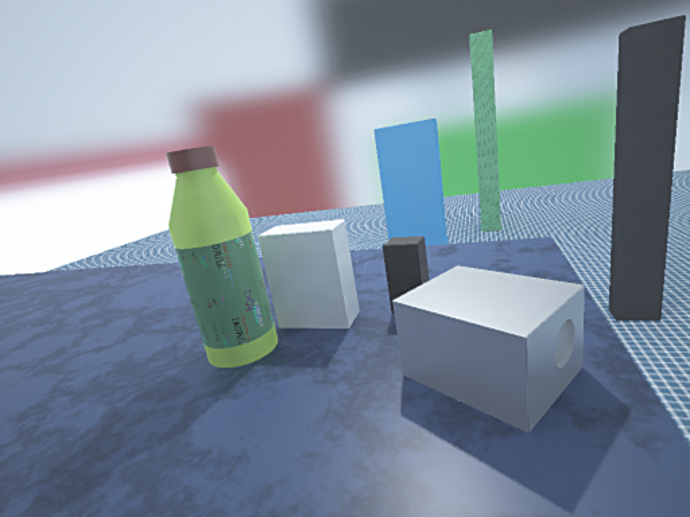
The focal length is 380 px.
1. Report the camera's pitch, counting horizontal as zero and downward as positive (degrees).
16
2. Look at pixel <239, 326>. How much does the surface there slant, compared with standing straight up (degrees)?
0
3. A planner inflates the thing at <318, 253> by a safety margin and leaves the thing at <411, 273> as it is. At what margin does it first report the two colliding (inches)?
1
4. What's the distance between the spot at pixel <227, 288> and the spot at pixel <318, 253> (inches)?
3
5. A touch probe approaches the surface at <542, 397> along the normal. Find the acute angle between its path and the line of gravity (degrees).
90
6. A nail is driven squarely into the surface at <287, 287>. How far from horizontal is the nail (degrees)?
0
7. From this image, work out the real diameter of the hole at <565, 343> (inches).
1
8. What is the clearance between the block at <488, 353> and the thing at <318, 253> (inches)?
3
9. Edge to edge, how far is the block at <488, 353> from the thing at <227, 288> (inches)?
4
